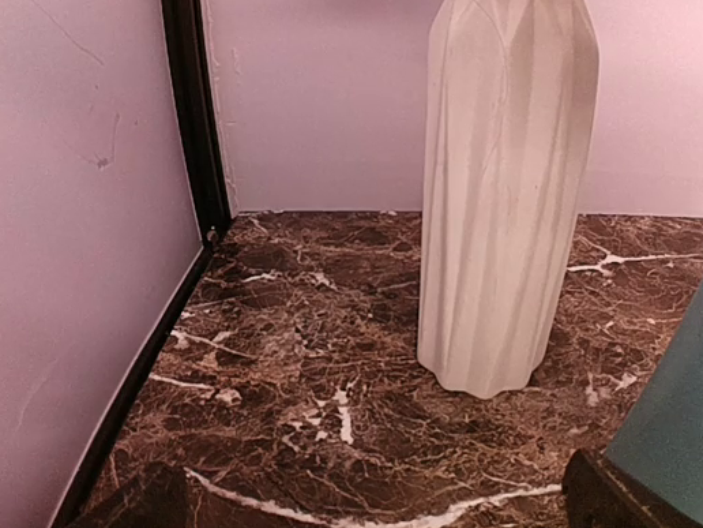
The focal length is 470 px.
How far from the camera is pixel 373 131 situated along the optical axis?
17.56 inches

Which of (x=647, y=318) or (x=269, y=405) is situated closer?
(x=269, y=405)

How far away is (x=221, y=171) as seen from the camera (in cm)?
47.8

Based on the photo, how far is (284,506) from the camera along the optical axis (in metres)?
0.207

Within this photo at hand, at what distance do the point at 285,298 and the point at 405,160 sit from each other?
0.655 feet

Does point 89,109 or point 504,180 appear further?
point 89,109

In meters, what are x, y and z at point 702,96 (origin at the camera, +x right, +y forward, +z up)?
(0.375, 0.378, 0.175)

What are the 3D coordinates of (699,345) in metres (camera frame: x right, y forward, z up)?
(0.111, 0.120, -0.028)

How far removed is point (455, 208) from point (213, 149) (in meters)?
0.331

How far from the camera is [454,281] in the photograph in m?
0.226

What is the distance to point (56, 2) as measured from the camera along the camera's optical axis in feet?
0.747

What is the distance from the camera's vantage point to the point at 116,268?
13.14 inches

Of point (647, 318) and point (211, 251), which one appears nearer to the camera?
point (647, 318)

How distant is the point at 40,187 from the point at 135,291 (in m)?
0.137

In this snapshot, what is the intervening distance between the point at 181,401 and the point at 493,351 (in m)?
0.184

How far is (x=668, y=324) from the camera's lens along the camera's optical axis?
0.961 feet

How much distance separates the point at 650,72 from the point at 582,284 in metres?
0.241

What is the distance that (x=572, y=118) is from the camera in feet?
0.553

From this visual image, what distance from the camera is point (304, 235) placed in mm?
425

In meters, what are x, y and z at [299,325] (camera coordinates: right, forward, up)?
(-0.036, 0.321, -0.042)

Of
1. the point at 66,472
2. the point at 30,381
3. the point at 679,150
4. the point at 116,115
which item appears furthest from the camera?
the point at 679,150

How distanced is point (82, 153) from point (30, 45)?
0.087m

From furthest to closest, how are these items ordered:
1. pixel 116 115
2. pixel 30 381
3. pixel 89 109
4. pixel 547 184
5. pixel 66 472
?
pixel 116 115 → pixel 89 109 → pixel 66 472 → pixel 30 381 → pixel 547 184
